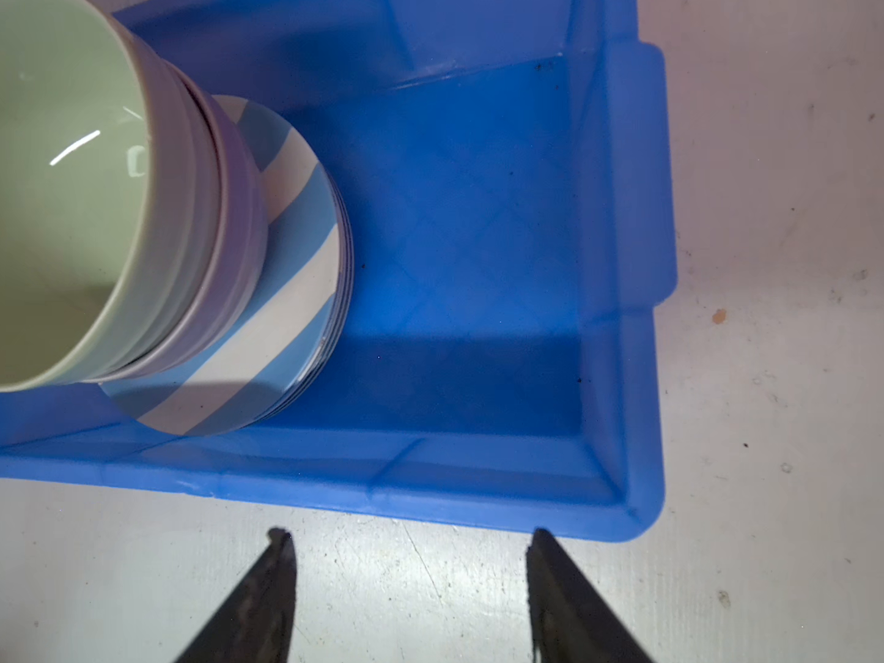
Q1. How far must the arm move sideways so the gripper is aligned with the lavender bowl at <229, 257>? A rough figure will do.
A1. I'd say 8cm to the left.

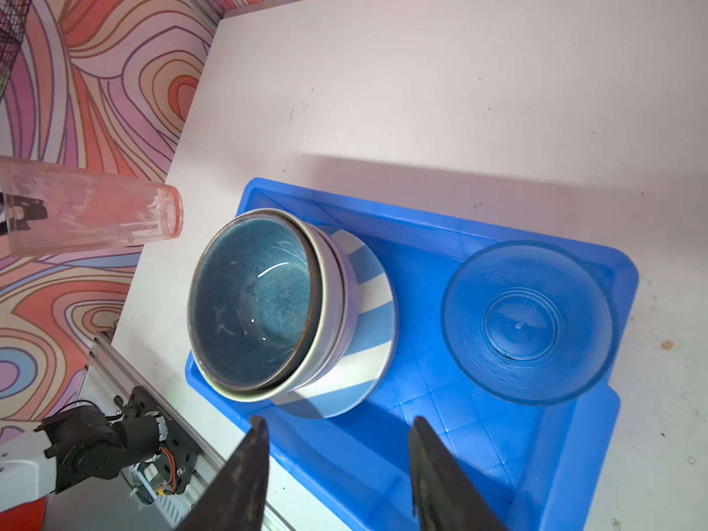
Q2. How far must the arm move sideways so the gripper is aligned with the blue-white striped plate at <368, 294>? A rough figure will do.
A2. I'd say 3cm to the right.

